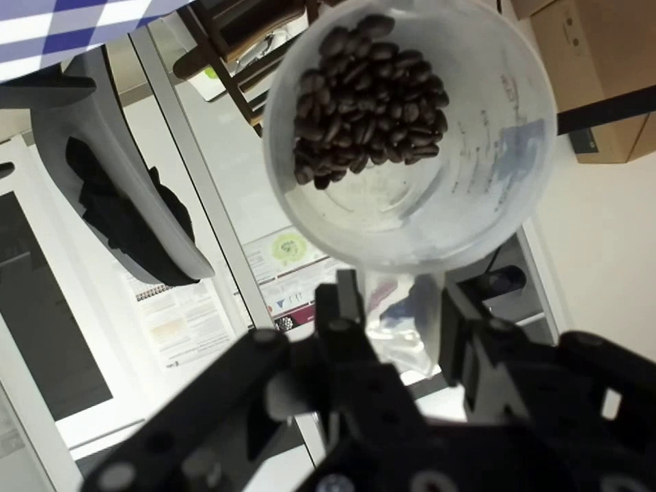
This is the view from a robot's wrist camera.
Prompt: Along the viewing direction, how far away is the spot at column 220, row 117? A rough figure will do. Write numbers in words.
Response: two hundred forty-five centimetres

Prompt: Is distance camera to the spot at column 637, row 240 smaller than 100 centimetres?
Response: nope

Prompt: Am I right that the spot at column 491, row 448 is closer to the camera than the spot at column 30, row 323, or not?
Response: yep

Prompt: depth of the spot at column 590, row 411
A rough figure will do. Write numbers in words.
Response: ten centimetres

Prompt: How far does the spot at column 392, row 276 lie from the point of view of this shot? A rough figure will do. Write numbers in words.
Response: seventeen centimetres

